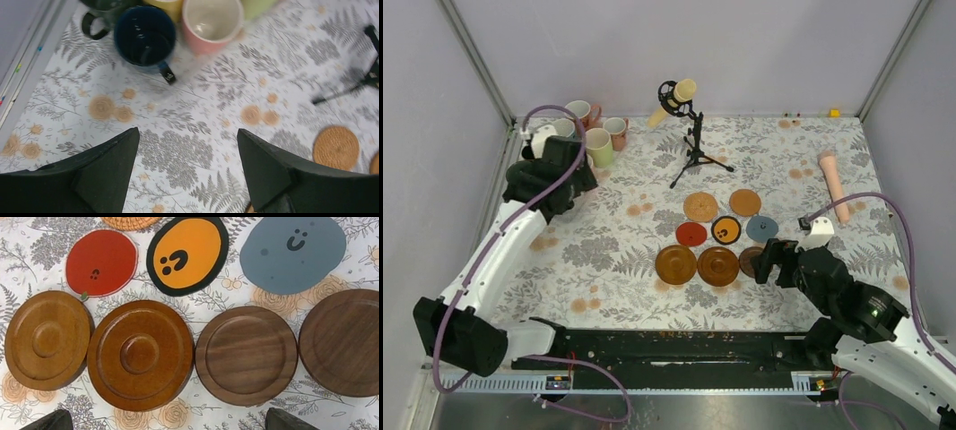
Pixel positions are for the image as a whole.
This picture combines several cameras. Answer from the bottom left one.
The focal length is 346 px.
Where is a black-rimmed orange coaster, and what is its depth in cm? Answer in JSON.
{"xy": [188, 252], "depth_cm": 34.2}
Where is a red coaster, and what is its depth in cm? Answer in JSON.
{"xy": [101, 262], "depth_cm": 37.2}
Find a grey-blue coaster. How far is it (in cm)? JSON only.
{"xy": [293, 250], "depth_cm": 31.0}
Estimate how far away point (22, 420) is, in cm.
37.4
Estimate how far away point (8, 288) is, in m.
0.411
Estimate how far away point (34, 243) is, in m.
0.410
